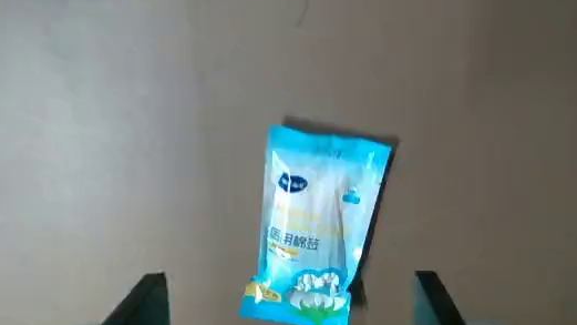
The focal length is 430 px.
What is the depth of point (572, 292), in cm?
37.2
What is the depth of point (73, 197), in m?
0.360
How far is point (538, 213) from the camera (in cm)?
35.0
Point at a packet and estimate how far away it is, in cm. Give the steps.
Location: (322, 179)
Edges: (262, 220), (365, 239)
Apparent size = sqrt((365 - 262)^2 + (239 - 220)^2) = 105 px
Real size: about 8.6 cm
Depth = focal length * real size / apparent size = 430 * 8.6 / 105 = 35.2 cm
